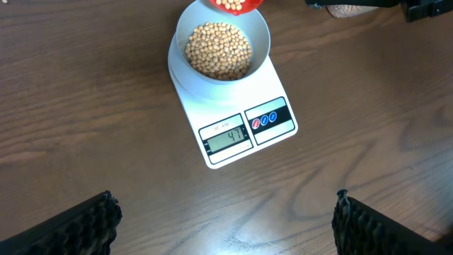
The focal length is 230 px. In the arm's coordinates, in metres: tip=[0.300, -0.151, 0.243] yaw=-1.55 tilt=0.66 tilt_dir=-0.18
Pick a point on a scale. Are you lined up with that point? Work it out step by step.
Scale: pixel (239, 113)
Going straight down, the gripper lands at: (202, 182)
Gap right in the picture: about 0.051 m
Gap up in the picture: about 0.100 m
Picture right, in the arm's axes = (cos(yaw), sin(yaw)) = (cos(-1.55), sin(-1.55)) = (0.021, -1.000)
Picture up, in the arm's axes = (-sin(yaw), cos(yaw)) = (1.000, 0.021)
Move = gap right * picture right + gap up * picture up = 0.051 * (0.021, -1.000) + 0.100 * (1.000, 0.021) = (0.101, -0.049) m
New position = tip + move = (0.300, -0.151) + (0.101, -0.049) = (0.401, -0.200) m
Length of the move = sqrt(0.101^2 + (-0.049)^2) = 0.112 m
Lined up (within 0.02 m)? 0.112 >= 0.02, so no
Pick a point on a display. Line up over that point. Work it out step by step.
Display: pixel (231, 137)
Going straight down, the gripper lands at: (202, 182)
Gap right in the picture: about 0.040 m
Gap up in the picture: about 0.065 m
Picture right, in the arm's axes = (cos(yaw), sin(yaw)) = (cos(-1.55), sin(-1.55)) = (0.021, -1.000)
Picture up, in the arm's axes = (-sin(yaw), cos(yaw)) = (1.000, 0.021)
Move = gap right * picture right + gap up * picture up = 0.040 * (0.021, -1.000) + 0.065 * (1.000, 0.021) = (0.066, -0.039) m
New position = tip + move = (0.300, -0.151) + (0.066, -0.039) = (0.366, -0.190) m
Length of the move = sqrt(0.066^2 + (-0.039)^2) = 0.077 m
Lined up before moving (within 0.02 m)? 0.077 >= 0.02, so no
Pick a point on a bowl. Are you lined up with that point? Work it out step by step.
Bowl: pixel (200, 13)
Going straight down, the gripper lands at: (202, 182)
Gap right in the picture: about -0.011 m
Gap up in the picture: about 0.223 m
Picture right, in the arm's axes = (cos(yaw), sin(yaw)) = (cos(-1.55), sin(-1.55)) = (0.021, -1.000)
Picture up, in the arm's axes = (-sin(yaw), cos(yaw)) = (1.000, 0.021)
Move = gap right * picture right + gap up * picture up = -0.011 * (0.021, -1.000) + 0.223 * (1.000, 0.021) = (0.223, 0.016) m
New position = tip + move = (0.300, -0.151) + (0.223, 0.016) = (0.523, -0.135) m
Length of the move = sqrt(0.223^2 + 0.016^2) = 0.224 m
Lined up (within 0.02 m)? 0.224 >= 0.02, so no
